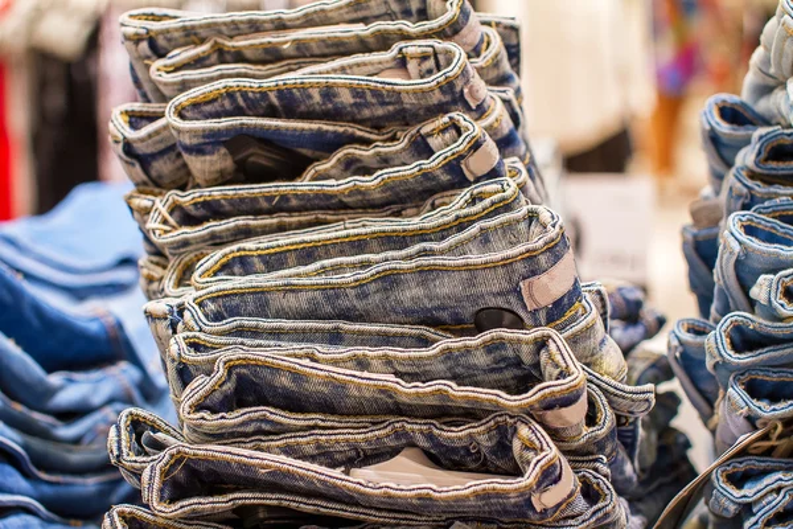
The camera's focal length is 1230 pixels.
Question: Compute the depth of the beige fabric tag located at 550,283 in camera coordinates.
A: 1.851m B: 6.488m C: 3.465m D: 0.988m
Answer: D: 0.988m

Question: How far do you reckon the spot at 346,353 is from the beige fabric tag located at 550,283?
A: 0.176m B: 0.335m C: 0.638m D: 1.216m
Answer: A: 0.176m

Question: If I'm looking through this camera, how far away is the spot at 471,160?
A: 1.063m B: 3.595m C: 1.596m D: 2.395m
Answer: A: 1.063m

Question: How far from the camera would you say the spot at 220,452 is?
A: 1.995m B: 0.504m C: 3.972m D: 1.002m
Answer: D: 1.002m

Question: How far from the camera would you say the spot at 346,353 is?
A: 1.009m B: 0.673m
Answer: A: 1.009m

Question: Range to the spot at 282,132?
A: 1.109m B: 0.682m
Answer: A: 1.109m

